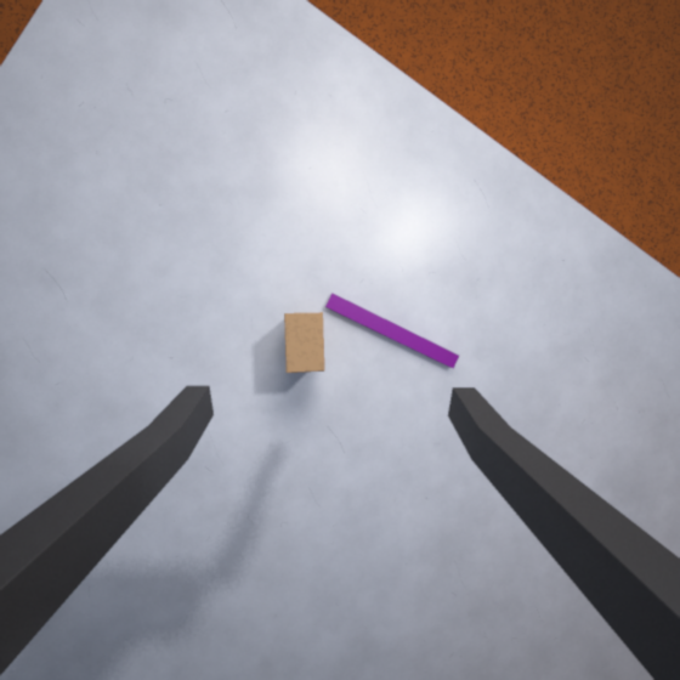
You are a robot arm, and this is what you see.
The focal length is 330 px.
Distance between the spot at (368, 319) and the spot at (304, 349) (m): 0.095
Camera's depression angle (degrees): 82
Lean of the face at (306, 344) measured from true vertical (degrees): 90
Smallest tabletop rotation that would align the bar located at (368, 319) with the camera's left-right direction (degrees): 25
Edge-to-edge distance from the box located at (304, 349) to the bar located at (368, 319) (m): 0.011
